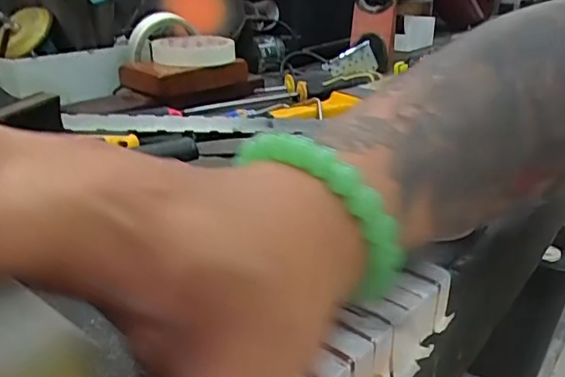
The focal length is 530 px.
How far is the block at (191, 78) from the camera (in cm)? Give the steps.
Edge pixels: (119, 80), (249, 76)
Physical size: about 14.8 cm
Size in the image = sqrt((249 - 119)^2 + (80 - 76)^2) = 130 px
Distance from the camera = focal length * physical size / size in the image = 530 * 14.8 / 130 = 60.3 cm
